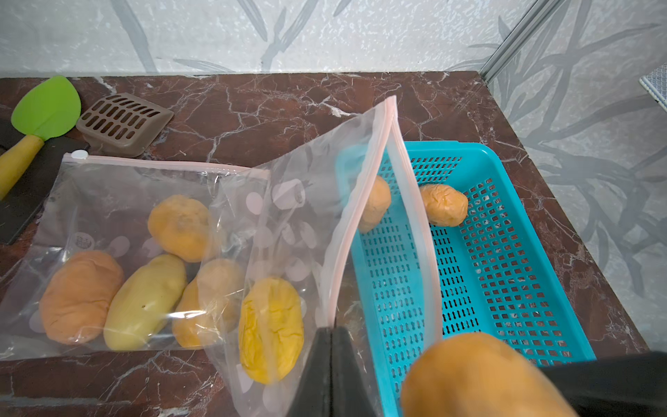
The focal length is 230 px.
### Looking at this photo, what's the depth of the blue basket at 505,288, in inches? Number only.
13.3

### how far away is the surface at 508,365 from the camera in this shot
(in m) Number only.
0.081

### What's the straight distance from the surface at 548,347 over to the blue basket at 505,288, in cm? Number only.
7.3

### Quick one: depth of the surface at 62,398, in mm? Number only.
237

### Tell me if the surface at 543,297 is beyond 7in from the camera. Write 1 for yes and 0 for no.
1

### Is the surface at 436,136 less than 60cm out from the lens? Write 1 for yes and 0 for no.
1

